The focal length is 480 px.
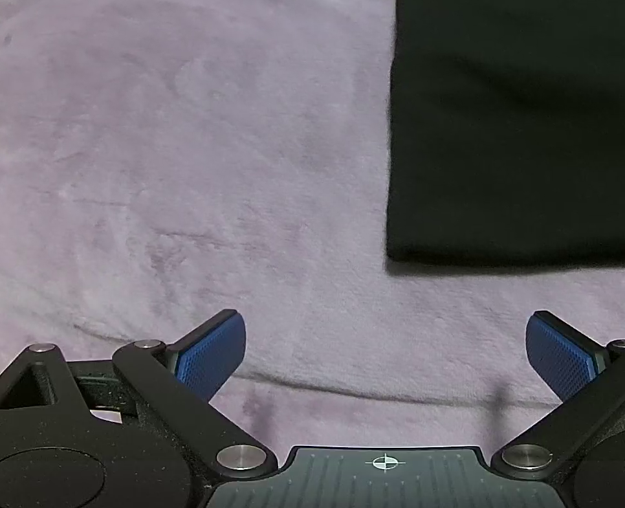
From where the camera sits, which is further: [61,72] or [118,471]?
[61,72]

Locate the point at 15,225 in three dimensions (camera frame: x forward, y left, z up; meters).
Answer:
(0.212, 0.153, 0.009)

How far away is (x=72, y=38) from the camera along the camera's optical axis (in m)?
0.273

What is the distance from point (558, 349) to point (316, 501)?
72 mm

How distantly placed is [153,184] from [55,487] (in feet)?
0.546

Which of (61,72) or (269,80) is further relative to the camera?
(61,72)

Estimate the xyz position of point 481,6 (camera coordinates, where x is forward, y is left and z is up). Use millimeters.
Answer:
(212, -84, 126)

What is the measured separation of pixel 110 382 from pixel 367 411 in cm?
9.4

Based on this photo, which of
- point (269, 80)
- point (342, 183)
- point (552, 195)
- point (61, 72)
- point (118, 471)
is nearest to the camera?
point (118, 471)

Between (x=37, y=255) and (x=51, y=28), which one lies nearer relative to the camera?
(x=37, y=255)

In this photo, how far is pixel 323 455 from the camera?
0.066 metres

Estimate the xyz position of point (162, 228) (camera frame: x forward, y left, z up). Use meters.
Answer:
(0.195, 0.063, 0.010)

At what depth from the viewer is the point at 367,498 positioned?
0.188 ft

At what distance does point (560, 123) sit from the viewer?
175 mm

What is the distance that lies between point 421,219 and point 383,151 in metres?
0.041

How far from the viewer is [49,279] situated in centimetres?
19.6

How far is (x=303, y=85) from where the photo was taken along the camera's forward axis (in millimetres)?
218

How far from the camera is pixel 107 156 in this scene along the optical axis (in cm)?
21.8

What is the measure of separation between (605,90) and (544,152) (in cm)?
5.1

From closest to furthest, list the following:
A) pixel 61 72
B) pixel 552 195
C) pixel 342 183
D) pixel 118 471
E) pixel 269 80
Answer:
pixel 118 471 < pixel 552 195 < pixel 342 183 < pixel 269 80 < pixel 61 72

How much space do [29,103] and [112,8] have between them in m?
0.089

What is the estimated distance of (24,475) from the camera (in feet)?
0.183

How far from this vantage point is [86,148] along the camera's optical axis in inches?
8.81
